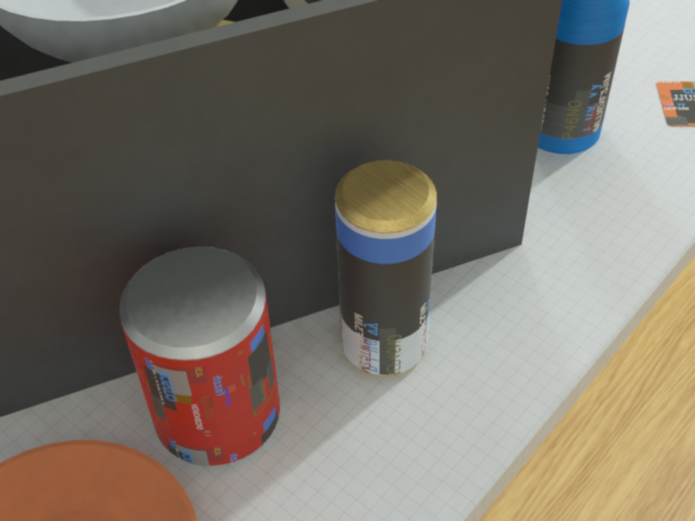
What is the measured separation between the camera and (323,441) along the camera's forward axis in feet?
1.840

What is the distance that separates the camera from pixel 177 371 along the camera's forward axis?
479 millimetres

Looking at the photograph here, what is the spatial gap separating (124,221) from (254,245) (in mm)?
82

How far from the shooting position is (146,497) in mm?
524

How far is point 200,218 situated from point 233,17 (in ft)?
0.890

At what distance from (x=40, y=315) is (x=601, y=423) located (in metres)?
1.142

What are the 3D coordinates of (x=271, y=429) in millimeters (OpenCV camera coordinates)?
(-43, 97, 557)

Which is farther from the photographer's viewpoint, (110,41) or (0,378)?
(0,378)

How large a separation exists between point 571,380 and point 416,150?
168 millimetres

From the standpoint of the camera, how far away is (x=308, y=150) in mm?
521

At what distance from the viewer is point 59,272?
51.4 centimetres

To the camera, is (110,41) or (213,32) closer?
(213,32)

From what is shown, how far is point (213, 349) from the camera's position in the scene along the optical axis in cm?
47.2

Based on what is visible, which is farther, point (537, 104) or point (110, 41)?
point (537, 104)

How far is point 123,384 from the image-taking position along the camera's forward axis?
1.936ft

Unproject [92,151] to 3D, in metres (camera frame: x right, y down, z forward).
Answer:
(-0.122, -0.052, 0.467)

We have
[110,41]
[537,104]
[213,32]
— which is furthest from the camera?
[537,104]

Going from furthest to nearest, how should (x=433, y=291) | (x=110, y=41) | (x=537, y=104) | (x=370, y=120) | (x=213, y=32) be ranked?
1. (x=433, y=291)
2. (x=537, y=104)
3. (x=370, y=120)
4. (x=110, y=41)
5. (x=213, y=32)

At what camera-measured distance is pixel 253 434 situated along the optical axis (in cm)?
54.0

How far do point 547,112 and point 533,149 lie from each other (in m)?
0.113

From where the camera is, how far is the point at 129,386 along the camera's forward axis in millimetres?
589

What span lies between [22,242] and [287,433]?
0.184m

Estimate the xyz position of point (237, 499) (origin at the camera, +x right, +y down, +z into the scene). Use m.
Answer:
(-0.060, 0.132, 0.537)
